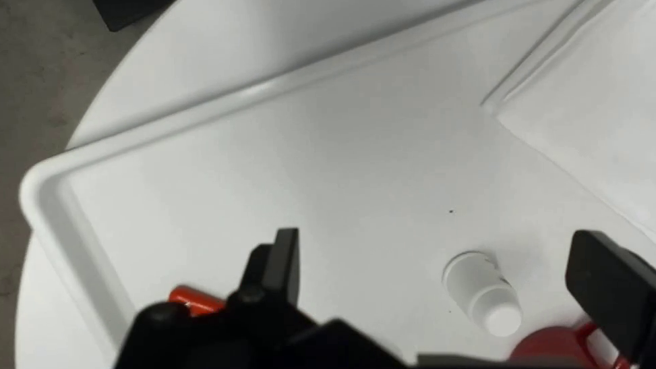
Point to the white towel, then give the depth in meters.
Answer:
(640, 115), 0.382 meters

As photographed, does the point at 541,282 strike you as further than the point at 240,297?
Yes

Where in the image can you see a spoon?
(195, 299)

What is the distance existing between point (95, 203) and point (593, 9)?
41.4cm

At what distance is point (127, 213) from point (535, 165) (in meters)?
0.335

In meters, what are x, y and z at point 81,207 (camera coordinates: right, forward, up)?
(-0.202, 0.411, -0.019)

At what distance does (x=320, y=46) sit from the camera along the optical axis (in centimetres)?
36.8

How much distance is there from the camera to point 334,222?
40.8 cm

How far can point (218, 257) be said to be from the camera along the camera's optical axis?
42.0cm

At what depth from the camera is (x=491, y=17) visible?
0.364 meters

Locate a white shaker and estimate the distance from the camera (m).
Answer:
(483, 293), 0.358 m

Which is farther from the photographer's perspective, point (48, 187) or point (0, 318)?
point (0, 318)

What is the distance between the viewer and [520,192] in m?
0.402

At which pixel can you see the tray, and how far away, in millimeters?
[338,169], 395 millimeters

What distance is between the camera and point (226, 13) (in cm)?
36.1

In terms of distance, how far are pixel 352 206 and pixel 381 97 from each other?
0.296 ft

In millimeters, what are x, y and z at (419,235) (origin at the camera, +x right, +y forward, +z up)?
(76, 411, -43)

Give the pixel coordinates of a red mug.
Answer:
(547, 345)

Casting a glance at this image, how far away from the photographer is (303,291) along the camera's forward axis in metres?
0.427

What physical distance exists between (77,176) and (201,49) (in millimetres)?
145

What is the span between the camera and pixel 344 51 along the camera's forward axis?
352mm

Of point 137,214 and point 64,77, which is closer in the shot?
point 137,214
